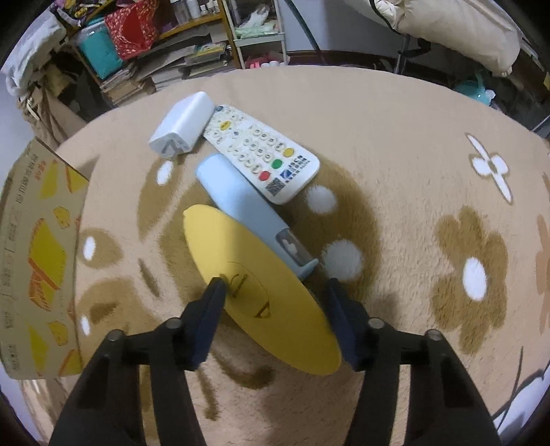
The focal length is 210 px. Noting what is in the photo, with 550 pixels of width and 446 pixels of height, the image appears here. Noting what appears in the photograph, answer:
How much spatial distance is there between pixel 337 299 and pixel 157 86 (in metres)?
1.109

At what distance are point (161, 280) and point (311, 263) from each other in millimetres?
114

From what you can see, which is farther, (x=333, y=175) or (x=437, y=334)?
(x=333, y=175)

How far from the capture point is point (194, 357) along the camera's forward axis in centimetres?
6.3

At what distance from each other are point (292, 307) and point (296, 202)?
7.8cm

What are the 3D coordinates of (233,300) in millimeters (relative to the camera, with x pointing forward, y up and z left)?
(113, -40, 23)

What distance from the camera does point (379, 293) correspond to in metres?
0.120

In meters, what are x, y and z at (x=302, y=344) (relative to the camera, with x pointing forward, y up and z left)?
(0.090, -0.056, -0.014)

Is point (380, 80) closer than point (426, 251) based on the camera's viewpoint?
No

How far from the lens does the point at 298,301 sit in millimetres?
92

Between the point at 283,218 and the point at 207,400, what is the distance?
14.7 centimetres

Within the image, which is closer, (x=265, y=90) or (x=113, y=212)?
(x=113, y=212)

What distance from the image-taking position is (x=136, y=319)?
0.136 m

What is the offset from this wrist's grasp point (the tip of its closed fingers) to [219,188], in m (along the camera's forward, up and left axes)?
(0.008, 0.063, 0.037)

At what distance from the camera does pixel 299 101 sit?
0.634 feet

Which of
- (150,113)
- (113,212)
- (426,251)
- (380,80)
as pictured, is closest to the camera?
(426,251)

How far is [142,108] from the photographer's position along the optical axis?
0.241 meters

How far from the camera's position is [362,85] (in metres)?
0.199

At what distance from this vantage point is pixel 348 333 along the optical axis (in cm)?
7.2

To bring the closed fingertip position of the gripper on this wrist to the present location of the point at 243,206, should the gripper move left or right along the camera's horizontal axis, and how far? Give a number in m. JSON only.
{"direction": "left", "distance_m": 0.020}

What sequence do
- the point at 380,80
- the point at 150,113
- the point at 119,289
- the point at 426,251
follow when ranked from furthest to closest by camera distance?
the point at 150,113 > the point at 380,80 > the point at 119,289 > the point at 426,251

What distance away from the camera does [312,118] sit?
0.180 meters

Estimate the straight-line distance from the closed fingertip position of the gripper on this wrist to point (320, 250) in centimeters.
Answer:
3.7

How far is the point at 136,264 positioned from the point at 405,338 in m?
0.191

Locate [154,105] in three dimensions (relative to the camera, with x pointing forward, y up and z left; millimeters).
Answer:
(238, 182, 177)

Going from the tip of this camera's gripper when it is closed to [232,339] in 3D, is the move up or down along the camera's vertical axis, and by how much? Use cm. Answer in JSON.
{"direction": "down", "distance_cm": 3.8}

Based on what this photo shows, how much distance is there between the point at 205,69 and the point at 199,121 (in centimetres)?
85.6
